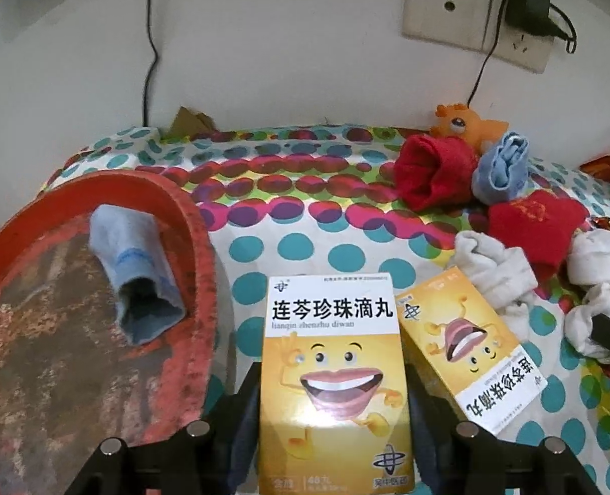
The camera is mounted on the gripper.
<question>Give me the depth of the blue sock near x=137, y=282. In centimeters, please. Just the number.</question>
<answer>14.3</answer>
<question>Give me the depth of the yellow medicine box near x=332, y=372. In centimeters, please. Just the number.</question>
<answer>9.7</answer>
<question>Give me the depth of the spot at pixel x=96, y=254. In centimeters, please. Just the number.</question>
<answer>18.9</answer>
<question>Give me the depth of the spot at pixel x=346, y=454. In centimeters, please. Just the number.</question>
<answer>8.1</answer>
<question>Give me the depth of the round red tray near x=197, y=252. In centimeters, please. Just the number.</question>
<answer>15.7</answer>
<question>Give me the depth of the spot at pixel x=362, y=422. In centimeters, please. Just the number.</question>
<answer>8.6</answer>
